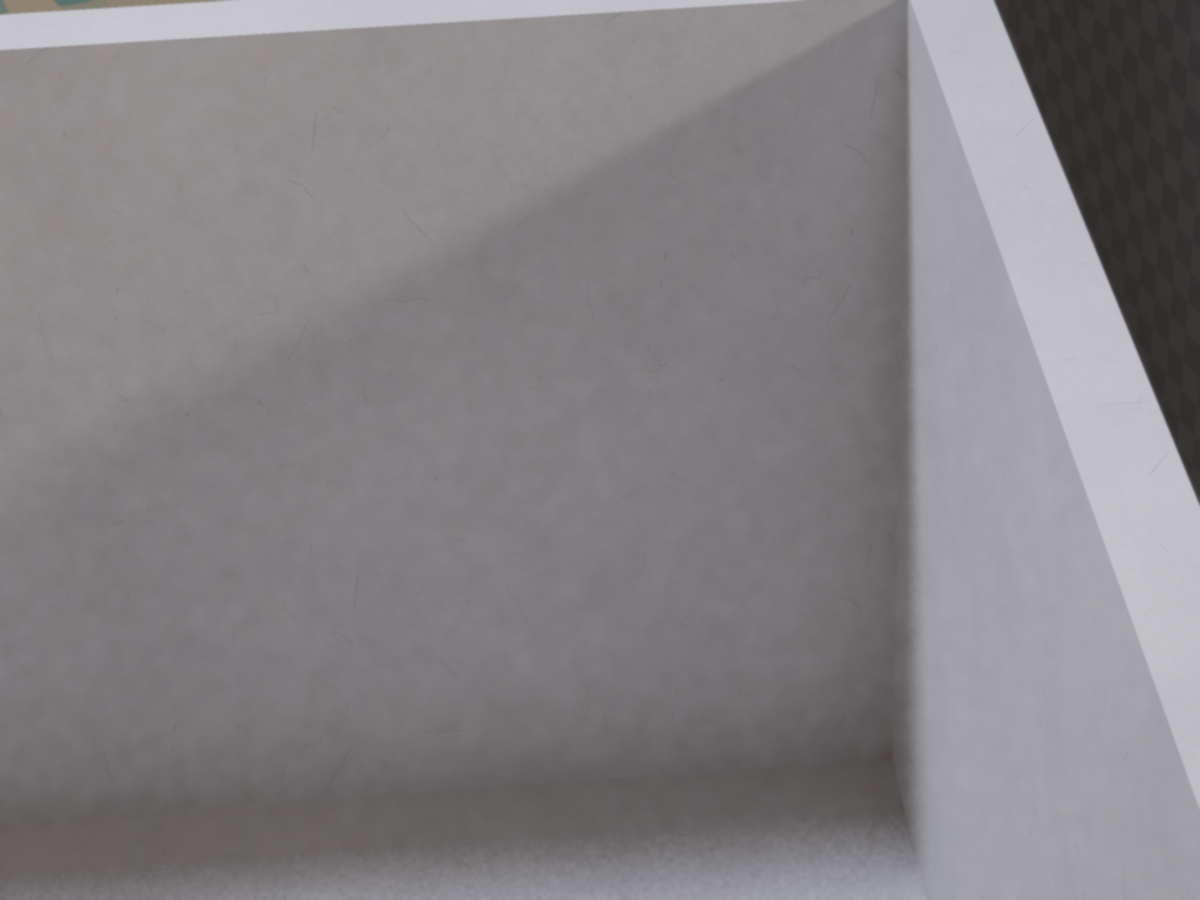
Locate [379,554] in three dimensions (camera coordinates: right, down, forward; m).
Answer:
(-0.042, 0.020, 0.613)

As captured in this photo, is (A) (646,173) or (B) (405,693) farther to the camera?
(B) (405,693)

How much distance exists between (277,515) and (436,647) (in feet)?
0.141

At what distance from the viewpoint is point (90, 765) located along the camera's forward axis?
2.085 ft

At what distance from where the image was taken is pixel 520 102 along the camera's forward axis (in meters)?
0.564

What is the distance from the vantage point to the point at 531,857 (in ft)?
2.059

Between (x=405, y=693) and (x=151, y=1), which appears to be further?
(x=151, y=1)

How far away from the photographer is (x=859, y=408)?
60.4cm

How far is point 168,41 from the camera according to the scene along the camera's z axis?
553 mm

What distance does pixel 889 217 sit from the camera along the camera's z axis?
0.582 meters

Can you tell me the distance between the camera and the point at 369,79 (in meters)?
0.560

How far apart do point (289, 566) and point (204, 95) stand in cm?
10.0

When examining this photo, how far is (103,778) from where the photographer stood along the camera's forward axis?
638 millimetres

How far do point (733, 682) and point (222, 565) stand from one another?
10.3 cm

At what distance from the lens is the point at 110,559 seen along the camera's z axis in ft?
2.000

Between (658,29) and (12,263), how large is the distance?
0.121m

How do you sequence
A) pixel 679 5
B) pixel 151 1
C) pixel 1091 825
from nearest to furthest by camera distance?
pixel 1091 825
pixel 679 5
pixel 151 1

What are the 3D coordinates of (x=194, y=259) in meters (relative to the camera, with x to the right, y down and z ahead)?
(-0.072, -0.034, 0.576)

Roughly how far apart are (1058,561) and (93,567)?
8.83 inches

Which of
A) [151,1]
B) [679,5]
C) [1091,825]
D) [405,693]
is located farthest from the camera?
[151,1]

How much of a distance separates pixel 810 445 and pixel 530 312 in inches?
2.38

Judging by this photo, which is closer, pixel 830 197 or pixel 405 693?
pixel 830 197

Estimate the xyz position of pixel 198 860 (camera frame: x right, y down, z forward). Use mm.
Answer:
(-78, 80, 630)
